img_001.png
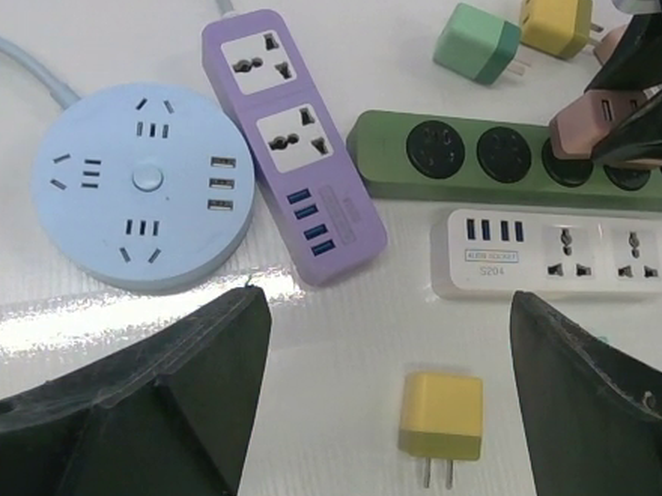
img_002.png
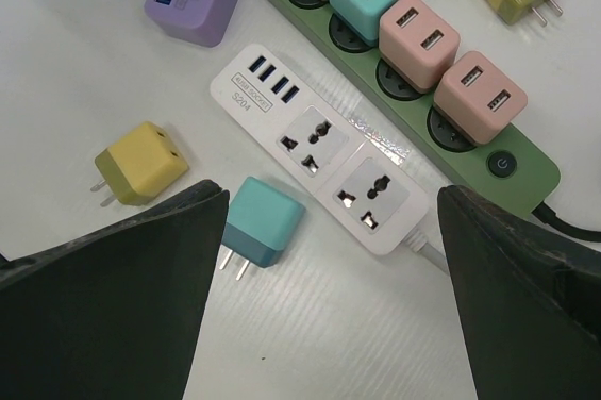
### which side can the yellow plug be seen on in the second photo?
left

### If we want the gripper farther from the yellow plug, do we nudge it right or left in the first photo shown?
left

